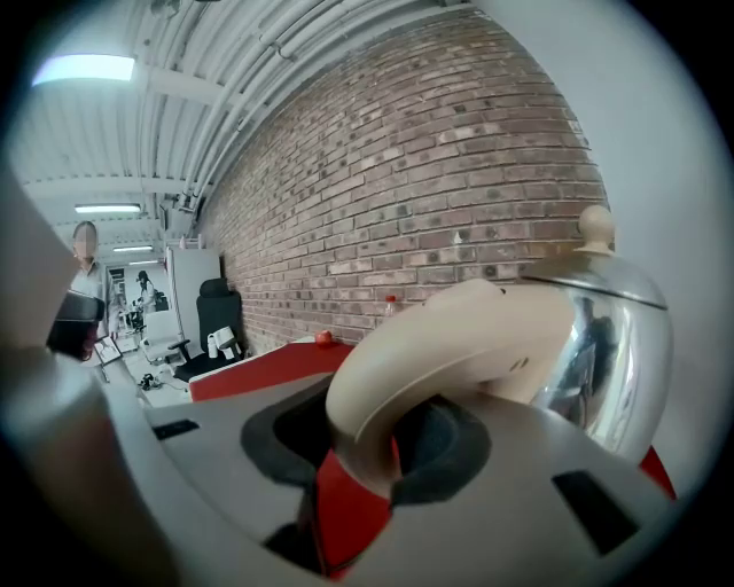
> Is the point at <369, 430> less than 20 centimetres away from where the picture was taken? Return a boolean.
true
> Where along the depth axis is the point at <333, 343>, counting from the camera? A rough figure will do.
around 78 centimetres
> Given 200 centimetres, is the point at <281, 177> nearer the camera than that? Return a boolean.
true
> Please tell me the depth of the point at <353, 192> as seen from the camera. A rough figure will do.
around 66 centimetres
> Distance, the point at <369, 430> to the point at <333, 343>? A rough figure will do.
around 74 centimetres
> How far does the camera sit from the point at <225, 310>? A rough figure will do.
around 130 centimetres
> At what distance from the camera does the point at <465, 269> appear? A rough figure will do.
around 49 centimetres
